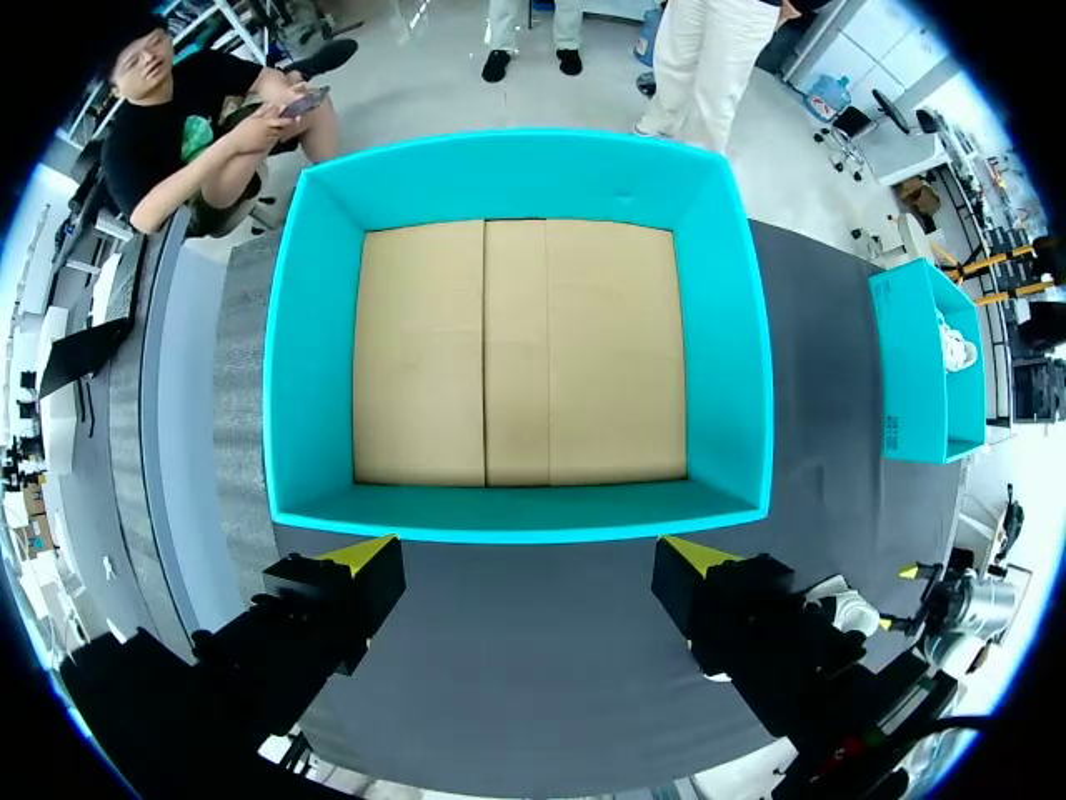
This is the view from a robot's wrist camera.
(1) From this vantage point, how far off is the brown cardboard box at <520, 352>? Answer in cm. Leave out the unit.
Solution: 34.5
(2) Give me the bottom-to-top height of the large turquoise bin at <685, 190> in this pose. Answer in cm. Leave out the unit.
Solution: 14.0
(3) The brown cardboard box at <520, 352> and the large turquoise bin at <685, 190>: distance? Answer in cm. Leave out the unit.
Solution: 23.4
